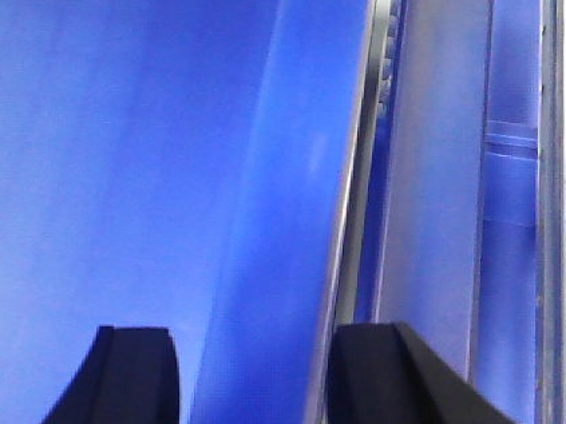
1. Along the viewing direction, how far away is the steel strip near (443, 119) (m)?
0.254 metres
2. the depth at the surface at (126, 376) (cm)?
9.7 centimetres
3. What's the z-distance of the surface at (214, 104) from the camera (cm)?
28.0 centimetres
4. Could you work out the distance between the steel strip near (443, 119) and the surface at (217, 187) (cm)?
9.2 centimetres
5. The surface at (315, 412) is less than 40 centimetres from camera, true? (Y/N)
Y
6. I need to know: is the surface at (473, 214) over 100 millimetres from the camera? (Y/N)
Y
